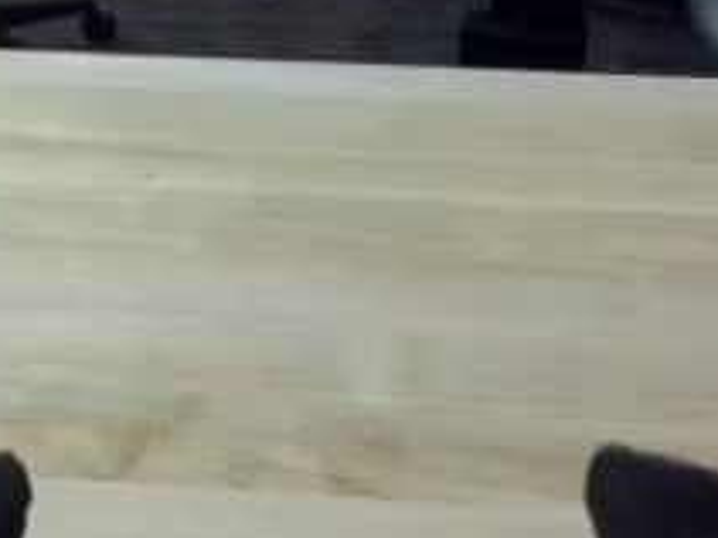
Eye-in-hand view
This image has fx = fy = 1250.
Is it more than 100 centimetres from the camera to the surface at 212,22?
Yes
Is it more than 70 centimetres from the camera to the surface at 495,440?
No
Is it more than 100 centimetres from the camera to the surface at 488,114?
No
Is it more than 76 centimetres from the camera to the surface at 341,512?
No
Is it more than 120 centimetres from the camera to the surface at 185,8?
Yes
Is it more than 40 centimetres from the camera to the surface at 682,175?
Yes
